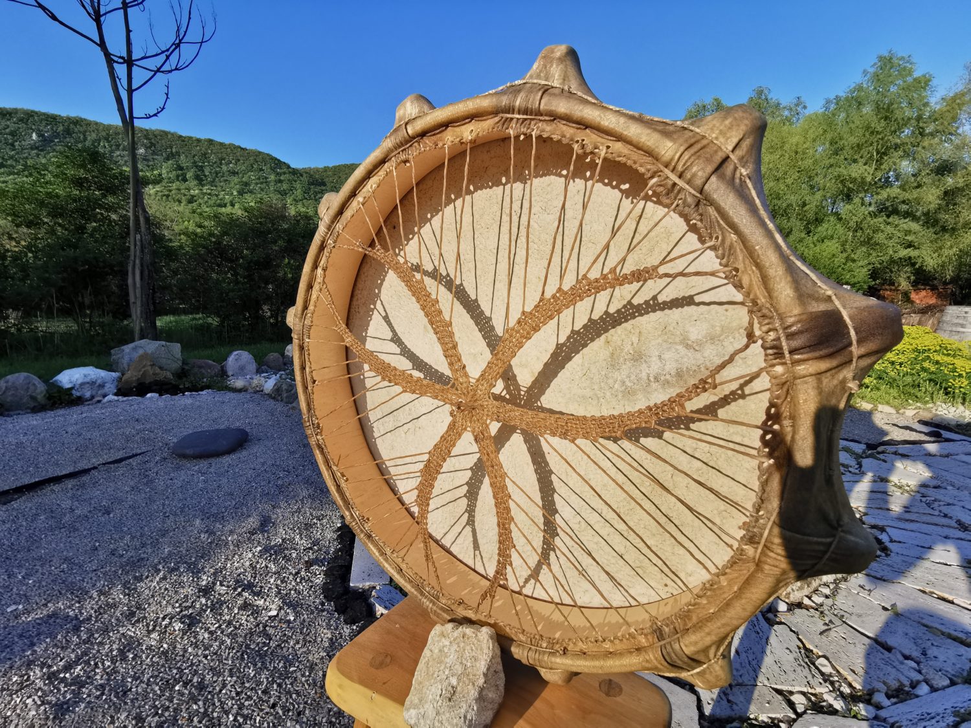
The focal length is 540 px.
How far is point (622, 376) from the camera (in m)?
1.19
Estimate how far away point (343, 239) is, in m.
1.35
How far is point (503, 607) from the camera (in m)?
1.32
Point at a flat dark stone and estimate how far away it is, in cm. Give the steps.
Pixel: (210, 442)
Edges: (172, 450), (248, 435)
Size in pixels = √((248 − 172)² + (450 − 435)²) = 77 px
Actual size ≈ 44.6 cm
Distance from the camera = focal length × actual size ÷ size in pixels = 540 × 44.6 ÷ 77 = 312.8 cm
